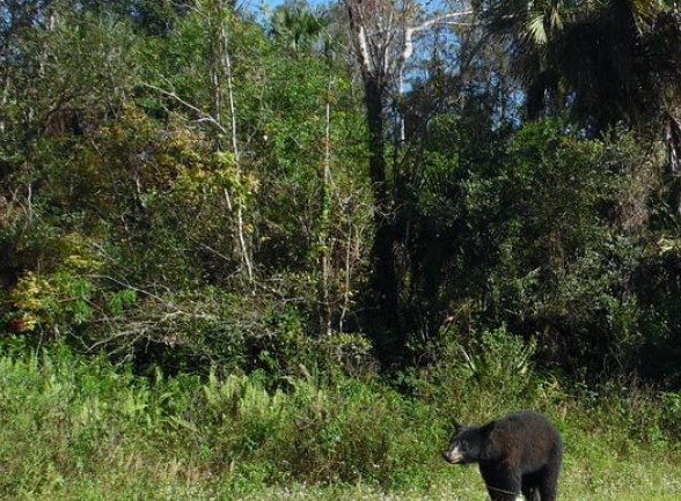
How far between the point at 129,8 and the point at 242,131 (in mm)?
9899

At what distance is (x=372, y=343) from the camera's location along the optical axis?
54.6 ft

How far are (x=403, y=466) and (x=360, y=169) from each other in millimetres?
7171

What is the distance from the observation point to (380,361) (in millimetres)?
16722

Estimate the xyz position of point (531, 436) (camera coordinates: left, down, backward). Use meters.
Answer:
(-1.76, 1.72, -8.43)

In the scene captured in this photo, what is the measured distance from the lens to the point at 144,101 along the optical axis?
17.9 m

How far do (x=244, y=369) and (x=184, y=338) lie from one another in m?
1.16

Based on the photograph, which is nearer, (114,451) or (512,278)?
(114,451)

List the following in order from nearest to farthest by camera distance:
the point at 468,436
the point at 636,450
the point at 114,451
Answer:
the point at 468,436
the point at 114,451
the point at 636,450

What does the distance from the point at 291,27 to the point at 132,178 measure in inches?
348

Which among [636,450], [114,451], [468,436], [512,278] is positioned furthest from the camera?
[512,278]

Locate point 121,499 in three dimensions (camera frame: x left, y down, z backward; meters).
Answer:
(2.32, 2.63, -9.68)

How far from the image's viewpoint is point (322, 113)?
1734 cm

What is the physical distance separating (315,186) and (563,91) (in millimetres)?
5312

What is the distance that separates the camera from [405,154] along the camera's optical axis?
17.9m

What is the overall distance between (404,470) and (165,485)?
3.02 m

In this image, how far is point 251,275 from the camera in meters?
16.1

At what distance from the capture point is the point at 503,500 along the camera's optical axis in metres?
8.09

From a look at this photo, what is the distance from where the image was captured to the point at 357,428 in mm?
11788

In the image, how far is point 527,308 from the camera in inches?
650

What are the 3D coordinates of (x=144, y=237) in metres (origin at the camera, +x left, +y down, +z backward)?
(3.63, -0.24, -16.94)
